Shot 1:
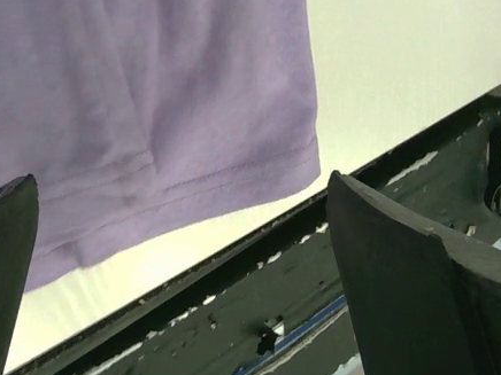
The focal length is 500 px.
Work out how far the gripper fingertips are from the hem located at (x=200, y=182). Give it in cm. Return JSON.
{"result_cm": 7.0}
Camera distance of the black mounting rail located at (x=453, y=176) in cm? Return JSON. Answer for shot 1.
{"result_cm": 32.5}
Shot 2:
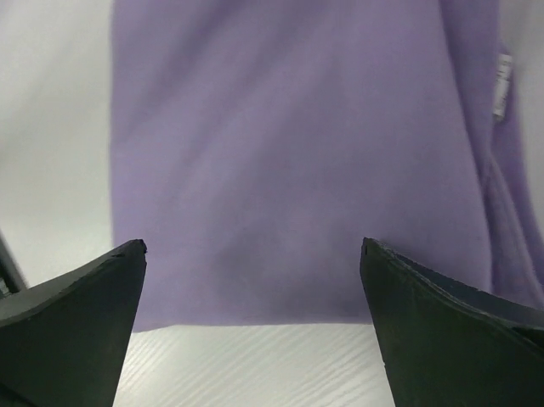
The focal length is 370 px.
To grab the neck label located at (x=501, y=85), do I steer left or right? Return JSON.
{"result": "right"}
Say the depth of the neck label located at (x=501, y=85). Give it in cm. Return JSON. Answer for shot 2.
{"result_cm": 16.1}
